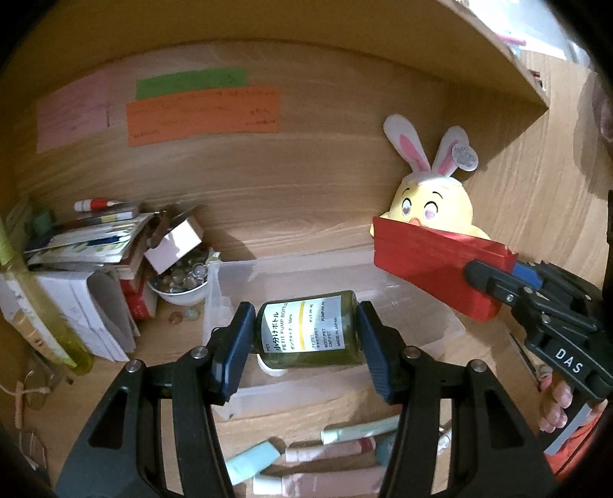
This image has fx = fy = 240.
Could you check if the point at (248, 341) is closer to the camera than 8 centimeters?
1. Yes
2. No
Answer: 2
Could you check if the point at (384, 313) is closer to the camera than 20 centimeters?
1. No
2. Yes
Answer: 1
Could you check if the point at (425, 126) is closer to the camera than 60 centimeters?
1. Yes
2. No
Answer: 1
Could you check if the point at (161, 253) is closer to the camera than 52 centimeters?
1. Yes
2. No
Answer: 1
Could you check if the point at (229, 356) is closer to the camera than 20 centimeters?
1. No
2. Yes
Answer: 2
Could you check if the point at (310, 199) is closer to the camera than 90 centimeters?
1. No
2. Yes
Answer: 2
